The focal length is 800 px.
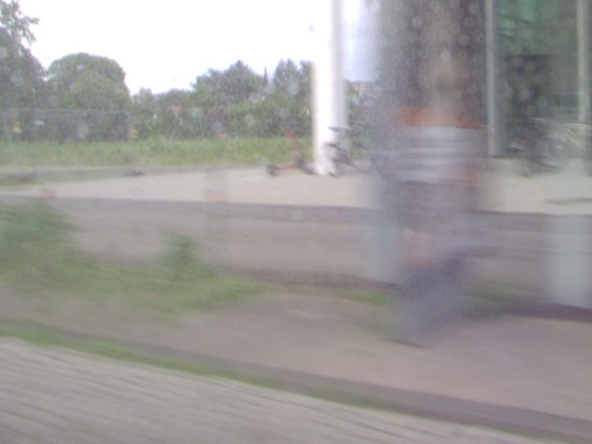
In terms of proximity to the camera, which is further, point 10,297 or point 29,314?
point 10,297

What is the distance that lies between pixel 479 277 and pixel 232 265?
8.18 feet

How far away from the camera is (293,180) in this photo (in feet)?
56.7

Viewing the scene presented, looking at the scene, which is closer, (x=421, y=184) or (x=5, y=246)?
(x=421, y=184)

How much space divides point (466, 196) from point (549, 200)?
702cm

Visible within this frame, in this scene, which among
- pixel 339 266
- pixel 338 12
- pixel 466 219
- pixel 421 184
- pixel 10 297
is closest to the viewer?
pixel 421 184

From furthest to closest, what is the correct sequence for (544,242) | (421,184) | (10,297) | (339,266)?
(544,242), (339,266), (10,297), (421,184)

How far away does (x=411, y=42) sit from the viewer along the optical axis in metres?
4.79

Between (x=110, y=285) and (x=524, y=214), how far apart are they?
19.2 ft

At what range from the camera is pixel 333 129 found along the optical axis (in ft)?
59.2

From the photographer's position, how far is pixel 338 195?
14.1 metres

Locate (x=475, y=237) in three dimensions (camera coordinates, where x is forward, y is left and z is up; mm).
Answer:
(5636, -1280, -104)

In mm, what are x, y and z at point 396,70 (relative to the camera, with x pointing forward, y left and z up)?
(4673, -598, 863)

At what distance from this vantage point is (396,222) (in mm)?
4740

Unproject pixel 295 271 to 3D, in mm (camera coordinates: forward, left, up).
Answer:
(7602, -7, -438)

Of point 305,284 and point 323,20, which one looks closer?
point 305,284

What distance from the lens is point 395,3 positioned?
4.64 metres

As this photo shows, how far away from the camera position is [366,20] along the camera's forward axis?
15.3 ft

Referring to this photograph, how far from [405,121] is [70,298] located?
11.7 feet

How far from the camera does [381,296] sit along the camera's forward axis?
20.4 feet

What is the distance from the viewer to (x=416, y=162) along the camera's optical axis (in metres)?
4.93

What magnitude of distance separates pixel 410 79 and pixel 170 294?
3.04m

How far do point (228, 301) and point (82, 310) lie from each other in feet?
3.88
